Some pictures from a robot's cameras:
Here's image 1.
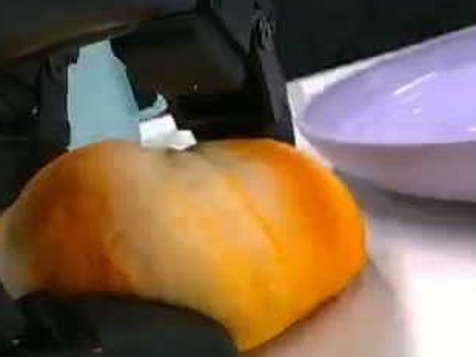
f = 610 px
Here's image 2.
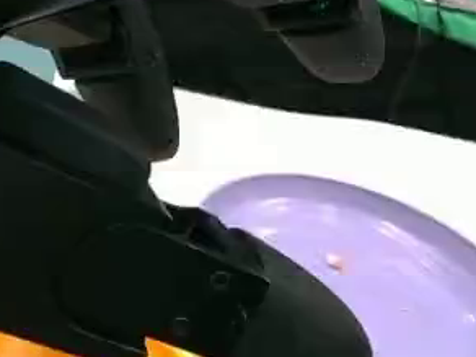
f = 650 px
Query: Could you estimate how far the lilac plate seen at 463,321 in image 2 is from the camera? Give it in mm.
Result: The distance from the camera to the lilac plate seen at 463,321 in image 2 comes out to 375 millimeters.
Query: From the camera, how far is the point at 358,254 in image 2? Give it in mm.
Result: The point at 358,254 in image 2 has a depth from the camera of 408 millimeters.
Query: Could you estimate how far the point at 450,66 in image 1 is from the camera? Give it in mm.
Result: The point at 450,66 in image 1 appears at a camera distance of 294 millimeters.
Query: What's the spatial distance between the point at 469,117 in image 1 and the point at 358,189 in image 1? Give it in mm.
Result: The point at 358,189 in image 1 lies at a distance from the point at 469,117 in image 1 of about 60 millimeters.
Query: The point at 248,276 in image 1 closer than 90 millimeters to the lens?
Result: nope
